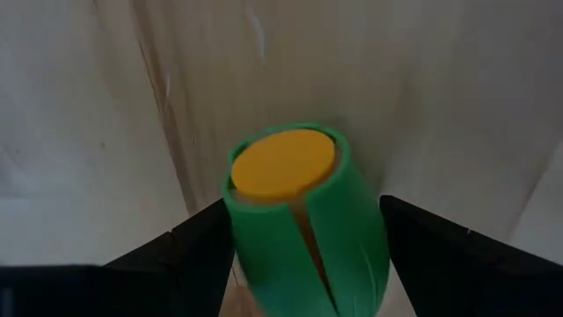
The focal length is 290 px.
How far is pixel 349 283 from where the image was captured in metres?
0.084

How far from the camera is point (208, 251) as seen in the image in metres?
0.075

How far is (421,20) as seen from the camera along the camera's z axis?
8.6cm

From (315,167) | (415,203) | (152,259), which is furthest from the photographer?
(415,203)

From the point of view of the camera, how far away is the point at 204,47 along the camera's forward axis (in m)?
0.089

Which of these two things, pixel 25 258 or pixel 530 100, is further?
pixel 25 258

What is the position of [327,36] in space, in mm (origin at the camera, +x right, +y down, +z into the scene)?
(14, -39, 88)

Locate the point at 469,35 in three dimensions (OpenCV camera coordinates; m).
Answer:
(0.058, -0.039, 0.088)

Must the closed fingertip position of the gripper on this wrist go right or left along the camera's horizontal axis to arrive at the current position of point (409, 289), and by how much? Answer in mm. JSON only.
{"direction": "right", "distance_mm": 29}

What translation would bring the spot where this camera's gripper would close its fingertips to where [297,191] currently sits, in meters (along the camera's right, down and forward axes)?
(-0.006, -0.011, -0.031)

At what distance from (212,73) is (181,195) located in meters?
0.053

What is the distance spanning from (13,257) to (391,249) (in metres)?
0.171

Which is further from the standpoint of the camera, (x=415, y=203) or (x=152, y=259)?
(x=415, y=203)

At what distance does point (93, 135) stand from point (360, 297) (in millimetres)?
108

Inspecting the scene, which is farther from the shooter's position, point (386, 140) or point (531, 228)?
point (531, 228)

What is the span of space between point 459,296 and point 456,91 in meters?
0.067

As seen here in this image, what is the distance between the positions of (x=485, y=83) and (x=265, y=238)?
90 millimetres

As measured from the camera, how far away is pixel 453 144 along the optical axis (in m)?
0.108

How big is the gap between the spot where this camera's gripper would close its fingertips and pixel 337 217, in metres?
0.031

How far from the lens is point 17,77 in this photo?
9.3 cm

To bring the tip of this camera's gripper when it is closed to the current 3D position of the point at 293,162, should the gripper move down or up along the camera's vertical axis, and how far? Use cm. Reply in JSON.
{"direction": "up", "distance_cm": 1.9}

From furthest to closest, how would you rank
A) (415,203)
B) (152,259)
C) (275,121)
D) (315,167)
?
(415,203) > (275,121) > (315,167) > (152,259)

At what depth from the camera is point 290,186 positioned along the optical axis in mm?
79

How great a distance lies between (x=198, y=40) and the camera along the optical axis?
88 millimetres

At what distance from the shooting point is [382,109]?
10.0cm

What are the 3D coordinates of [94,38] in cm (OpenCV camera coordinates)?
(-5.8, -3.8, 8.7)

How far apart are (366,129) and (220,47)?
0.058 metres
